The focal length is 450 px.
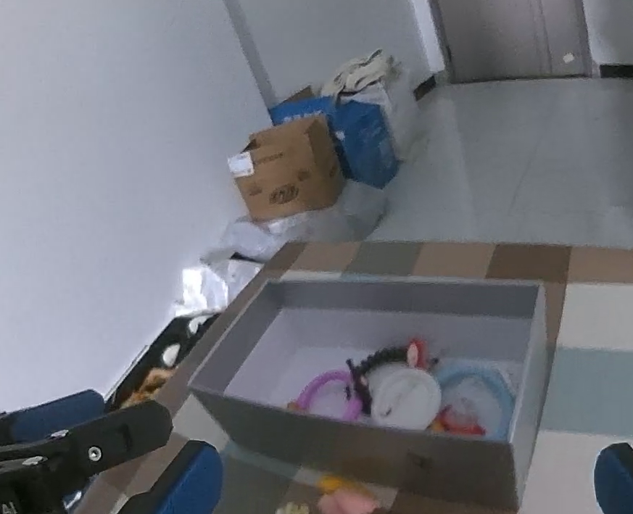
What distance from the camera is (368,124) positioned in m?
1.429

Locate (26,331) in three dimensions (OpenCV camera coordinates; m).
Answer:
(-0.689, 0.141, 0.876)

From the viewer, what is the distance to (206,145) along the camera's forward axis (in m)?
1.268

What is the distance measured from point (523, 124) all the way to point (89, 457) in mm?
1878

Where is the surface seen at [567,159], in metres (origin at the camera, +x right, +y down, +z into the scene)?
(0.810, -0.349, 1.296)

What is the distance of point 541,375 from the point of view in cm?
19.9

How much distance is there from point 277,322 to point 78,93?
97.2 centimetres

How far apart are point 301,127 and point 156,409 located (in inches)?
45.03

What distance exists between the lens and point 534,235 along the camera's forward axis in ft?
3.373

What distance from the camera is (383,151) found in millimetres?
1501

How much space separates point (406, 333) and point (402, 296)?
31mm

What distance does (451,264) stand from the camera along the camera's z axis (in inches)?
13.90

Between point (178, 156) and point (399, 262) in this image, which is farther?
point (178, 156)

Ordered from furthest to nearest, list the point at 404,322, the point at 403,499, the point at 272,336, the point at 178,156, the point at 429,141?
1. the point at 429,141
2. the point at 178,156
3. the point at 272,336
4. the point at 404,322
5. the point at 403,499

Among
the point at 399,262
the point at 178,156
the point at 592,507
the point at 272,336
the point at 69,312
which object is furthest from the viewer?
the point at 178,156

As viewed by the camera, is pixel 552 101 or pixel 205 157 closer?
pixel 205 157

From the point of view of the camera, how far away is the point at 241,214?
138.4 centimetres

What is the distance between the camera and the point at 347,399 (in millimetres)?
266

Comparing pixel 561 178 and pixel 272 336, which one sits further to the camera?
pixel 561 178

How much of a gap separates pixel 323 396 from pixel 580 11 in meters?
2.441

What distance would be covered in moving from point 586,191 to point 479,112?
938mm

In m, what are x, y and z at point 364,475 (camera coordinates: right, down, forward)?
(0.021, 0.112, 0.210)

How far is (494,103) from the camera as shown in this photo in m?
1.973
